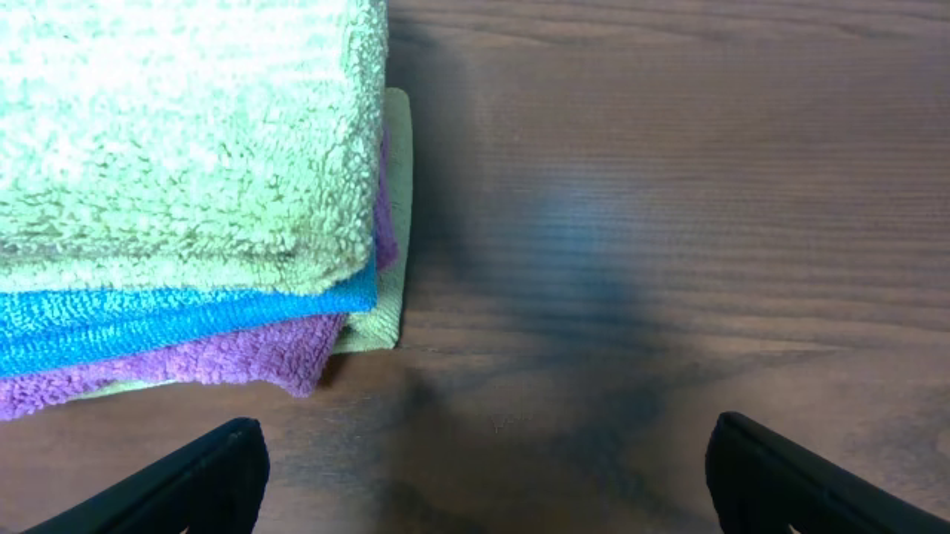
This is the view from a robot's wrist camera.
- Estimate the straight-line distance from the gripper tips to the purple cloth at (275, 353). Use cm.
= 8.9
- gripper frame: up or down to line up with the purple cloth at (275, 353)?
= down
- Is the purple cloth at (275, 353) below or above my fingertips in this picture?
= above
